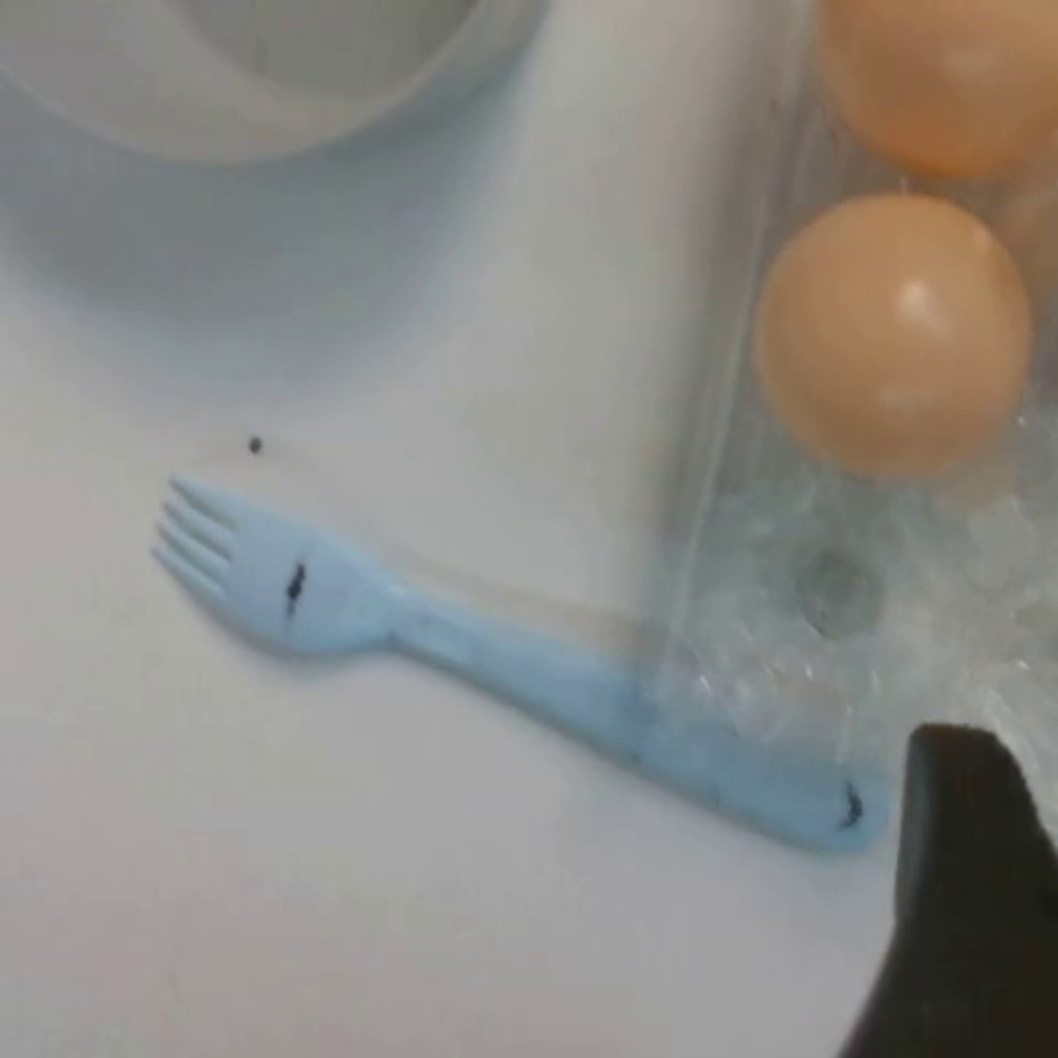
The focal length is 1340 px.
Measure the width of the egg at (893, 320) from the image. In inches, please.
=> 1.7 in
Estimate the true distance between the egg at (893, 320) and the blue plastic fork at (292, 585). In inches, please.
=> 5.8 in
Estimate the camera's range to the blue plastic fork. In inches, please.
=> 11.1 in
